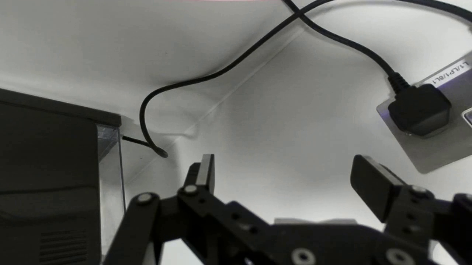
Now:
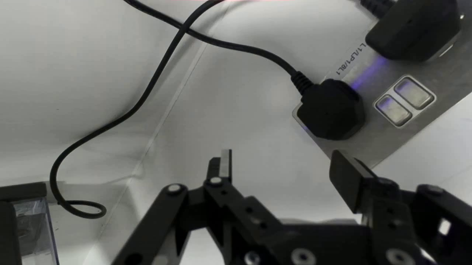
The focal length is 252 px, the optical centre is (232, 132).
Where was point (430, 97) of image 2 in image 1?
out of view
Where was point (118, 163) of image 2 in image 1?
[179, 118]
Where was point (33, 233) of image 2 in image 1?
[107, 154]
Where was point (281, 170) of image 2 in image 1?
[350, 154]
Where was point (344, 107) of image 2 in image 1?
[439, 109]
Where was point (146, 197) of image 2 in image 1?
[192, 157]
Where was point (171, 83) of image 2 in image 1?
[256, 58]
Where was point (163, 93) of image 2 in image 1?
[246, 66]
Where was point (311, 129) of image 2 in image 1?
[399, 122]
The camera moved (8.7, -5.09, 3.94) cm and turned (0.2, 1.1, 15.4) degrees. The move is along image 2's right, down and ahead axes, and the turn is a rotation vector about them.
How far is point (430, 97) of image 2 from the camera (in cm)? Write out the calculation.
In image 1: out of view, so can't triangulate
Depth by eye ≈ 18.1 cm
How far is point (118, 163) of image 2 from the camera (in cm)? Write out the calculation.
In image 1: (179, 118)
Lens distortion: small
Without the rotation = (179, 118) rotated by (-0.2, -1.1, -15.4) degrees = (172, 134)
Shift in x = 172 - 118 = 54 px
Pixels from centre = 172 - 232 = -60 px
Depth = (focal length × move right - pixels from centre × move ahead) / shift = (252 × 8.7 - (-60) × 3.94) / 54 = (2192.4 - (-236.4)) / 54 = 2428.8 / 54 = 45.0 cm
